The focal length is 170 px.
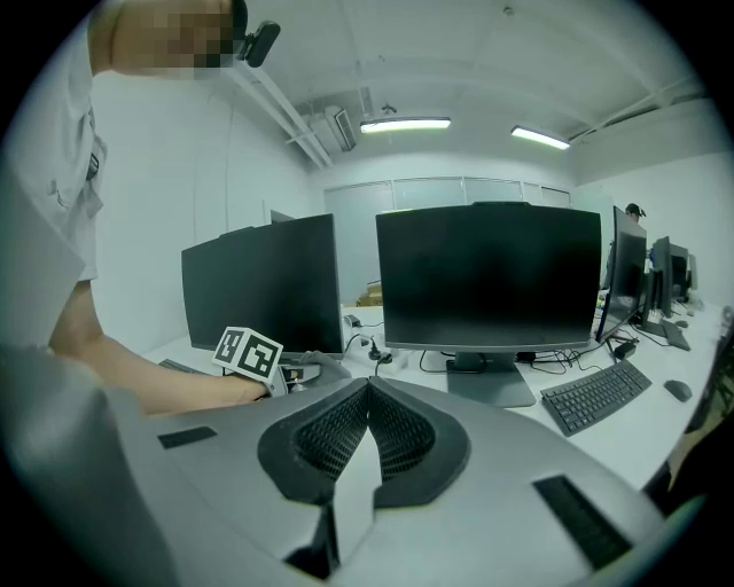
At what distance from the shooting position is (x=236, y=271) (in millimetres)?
380

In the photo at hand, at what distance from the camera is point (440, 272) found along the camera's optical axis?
13.74 inches

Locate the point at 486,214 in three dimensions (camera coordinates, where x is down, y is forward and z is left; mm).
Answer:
(-156, 293, -241)

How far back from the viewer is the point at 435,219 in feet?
1.085

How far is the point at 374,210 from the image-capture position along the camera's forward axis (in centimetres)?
272.2

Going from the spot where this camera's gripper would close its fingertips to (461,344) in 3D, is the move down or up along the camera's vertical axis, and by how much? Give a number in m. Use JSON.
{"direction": "down", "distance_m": 0.068}

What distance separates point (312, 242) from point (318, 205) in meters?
2.911

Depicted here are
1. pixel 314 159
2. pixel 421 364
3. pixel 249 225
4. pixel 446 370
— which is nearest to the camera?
pixel 446 370

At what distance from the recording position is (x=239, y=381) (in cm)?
20.7

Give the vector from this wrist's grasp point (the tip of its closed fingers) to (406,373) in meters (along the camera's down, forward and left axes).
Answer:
(0.182, 0.364, -0.120)

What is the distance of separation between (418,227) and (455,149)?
3.294 m

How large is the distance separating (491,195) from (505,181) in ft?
1.400

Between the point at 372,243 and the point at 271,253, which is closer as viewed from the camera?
the point at 271,253

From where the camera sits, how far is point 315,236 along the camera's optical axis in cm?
35.7

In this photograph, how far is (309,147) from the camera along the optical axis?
79.94 inches

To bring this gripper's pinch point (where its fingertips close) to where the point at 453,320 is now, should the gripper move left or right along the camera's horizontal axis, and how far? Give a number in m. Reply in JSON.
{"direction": "right", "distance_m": 0.198}

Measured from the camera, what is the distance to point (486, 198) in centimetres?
238.7

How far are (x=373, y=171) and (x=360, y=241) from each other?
122.1 cm

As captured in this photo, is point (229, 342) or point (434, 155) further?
point (434, 155)

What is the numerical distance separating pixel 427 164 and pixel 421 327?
3.110 m

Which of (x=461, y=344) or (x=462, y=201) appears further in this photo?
(x=462, y=201)

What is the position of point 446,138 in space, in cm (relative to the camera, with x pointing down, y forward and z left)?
(-264.2, 223.5, -135.3)

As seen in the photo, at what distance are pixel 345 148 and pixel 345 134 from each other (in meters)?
0.363

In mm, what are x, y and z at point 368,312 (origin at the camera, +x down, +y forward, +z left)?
(134, 1134, -7)

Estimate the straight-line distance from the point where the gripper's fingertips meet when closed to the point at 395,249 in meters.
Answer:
0.309

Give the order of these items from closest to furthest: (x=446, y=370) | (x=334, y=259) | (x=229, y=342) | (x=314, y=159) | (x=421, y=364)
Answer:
(x=229, y=342) < (x=334, y=259) < (x=446, y=370) < (x=421, y=364) < (x=314, y=159)

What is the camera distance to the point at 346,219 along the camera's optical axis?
110.89 inches
